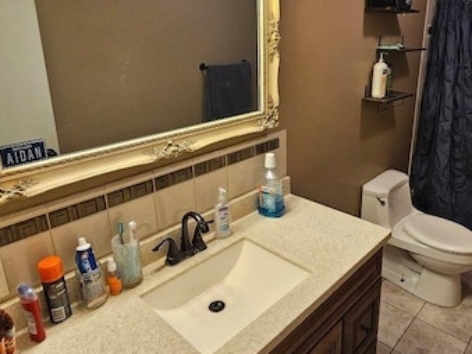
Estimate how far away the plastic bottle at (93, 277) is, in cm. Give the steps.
Edge pixels: (82, 236), (97, 307)
Real span ~ 18.9 cm
Span in the image = sqrt((97 - 82)**2 + (307 - 236)**2) = 73 px
Focal length ~ 370 px
Depth = focal length * real span / span in the image = 370 * 18.9 / 73 = 95.8 cm
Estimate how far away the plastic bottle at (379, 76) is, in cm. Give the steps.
Edge pixels: (383, 53), (377, 99)
Real span ~ 24.6 cm
Span in the image = sqrt((383 - 377)**2 + (99 - 53)**2) = 46 px
Depth = focal length * real span / span in the image = 370 * 24.6 / 46 = 197.9 cm
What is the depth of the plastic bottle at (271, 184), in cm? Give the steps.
Edge pixels: (271, 151), (271, 217)
Real span ~ 25.7 cm
Span in the image = 217 - 151 = 66 px
Depth = focal length * real span / span in the image = 370 * 25.7 / 66 = 144.1 cm
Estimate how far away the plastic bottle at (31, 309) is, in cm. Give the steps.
Edge pixels: (24, 283), (39, 343)
Real span ~ 14.3 cm
Span in the image = sqrt((39 - 24)**2 + (343 - 283)**2) = 62 px
Depth = focal length * real span / span in the image = 370 * 14.3 / 62 = 85.3 cm
